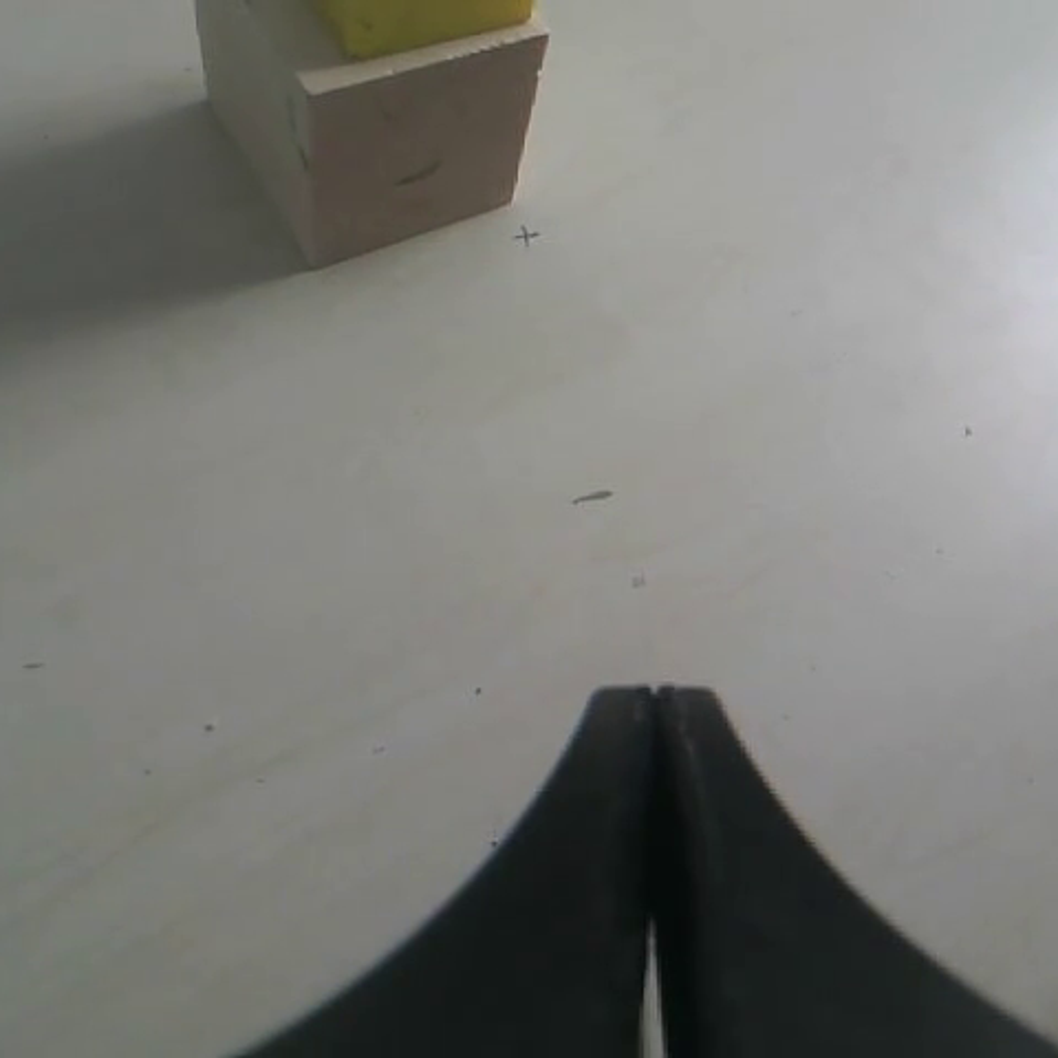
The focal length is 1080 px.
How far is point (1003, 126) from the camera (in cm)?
48.7
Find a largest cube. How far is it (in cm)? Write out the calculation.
Location: (375, 153)
Edge pixels: (232, 132), (525, 132)
Size in pixels = 525 - 232 = 293 px
Physical size ≈ 9.7 cm
Depth = focal length × physical size / size in pixels = 1080 × 9.7 / 293 = 35.8 cm
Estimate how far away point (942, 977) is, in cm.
6.8
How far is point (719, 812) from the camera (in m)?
0.088
